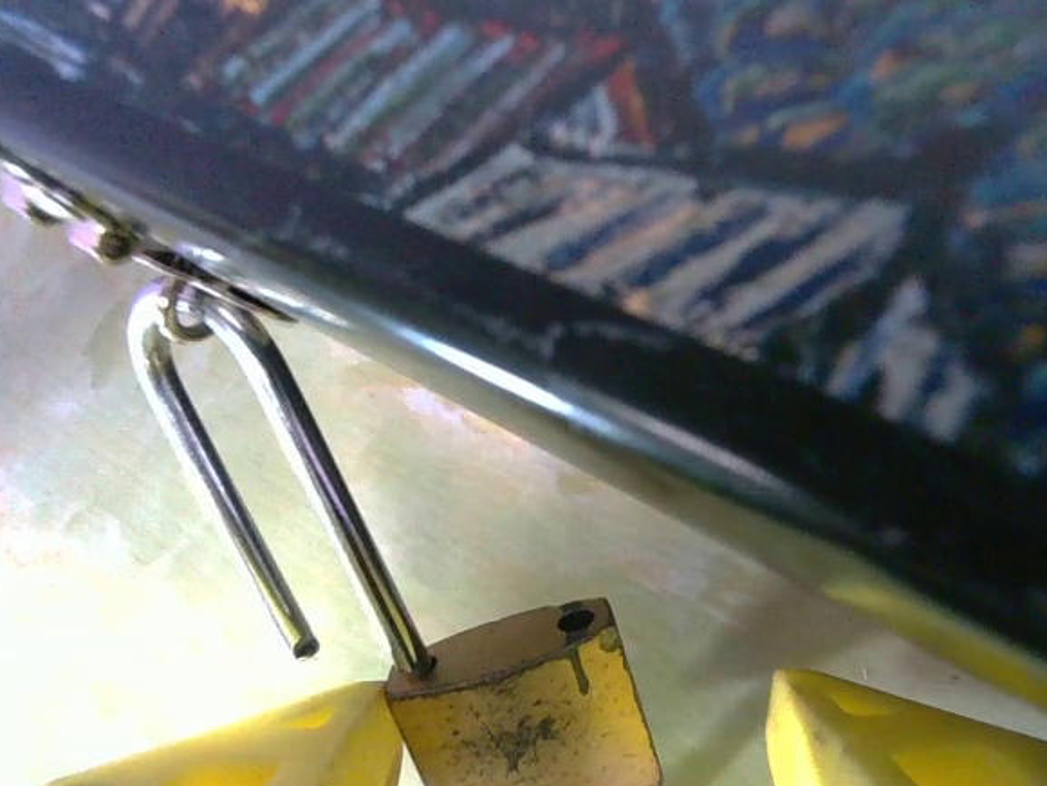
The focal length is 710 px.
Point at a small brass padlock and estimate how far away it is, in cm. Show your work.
Pixel: (526, 736)
Edge pixels: (416, 761), (636, 690)
Apparent size = sqrt((636 - 416)**2 + (761 - 690)**2) = 231 px
True size ~ 2.9 cm
Depth = focal length * true size / apparent size = 710 * 2.9 / 231 = 8.9 cm
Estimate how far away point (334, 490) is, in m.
0.083
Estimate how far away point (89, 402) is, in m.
0.154
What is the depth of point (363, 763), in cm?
8.1
